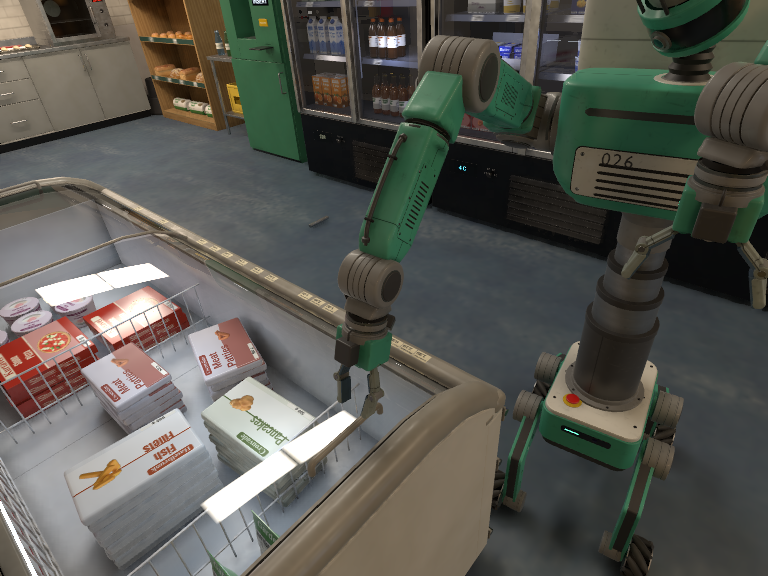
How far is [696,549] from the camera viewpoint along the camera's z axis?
129.9 centimetres

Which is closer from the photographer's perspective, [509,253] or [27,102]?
[509,253]

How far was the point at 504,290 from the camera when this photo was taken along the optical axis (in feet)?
7.744

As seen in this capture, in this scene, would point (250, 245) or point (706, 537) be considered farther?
point (250, 245)

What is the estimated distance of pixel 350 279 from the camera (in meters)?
0.668

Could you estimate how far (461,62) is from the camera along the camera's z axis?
2.177 feet

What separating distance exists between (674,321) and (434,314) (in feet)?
3.449

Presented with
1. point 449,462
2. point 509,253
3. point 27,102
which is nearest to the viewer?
point 449,462

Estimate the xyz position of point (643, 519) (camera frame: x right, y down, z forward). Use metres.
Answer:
(0.753, 0.671, 1.376)

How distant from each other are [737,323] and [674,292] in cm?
28.7

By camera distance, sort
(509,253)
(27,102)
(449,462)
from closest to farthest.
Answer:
(449,462) < (509,253) < (27,102)

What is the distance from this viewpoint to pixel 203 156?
443.2 centimetres

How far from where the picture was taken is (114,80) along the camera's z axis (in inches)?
212.87

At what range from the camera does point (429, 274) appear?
8.278ft

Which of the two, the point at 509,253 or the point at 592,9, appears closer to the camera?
the point at 592,9

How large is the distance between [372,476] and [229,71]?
5261 mm

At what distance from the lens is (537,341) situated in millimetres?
2035

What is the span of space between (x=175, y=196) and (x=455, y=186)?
2.170m

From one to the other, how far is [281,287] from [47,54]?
5318mm

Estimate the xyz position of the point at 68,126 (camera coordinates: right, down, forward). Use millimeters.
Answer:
(-3473, -1778, 5222)

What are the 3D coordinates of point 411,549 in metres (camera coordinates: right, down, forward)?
(0.050, 0.475, 0.862)

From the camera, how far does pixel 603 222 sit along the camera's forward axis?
2413 mm

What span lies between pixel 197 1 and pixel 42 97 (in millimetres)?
1986
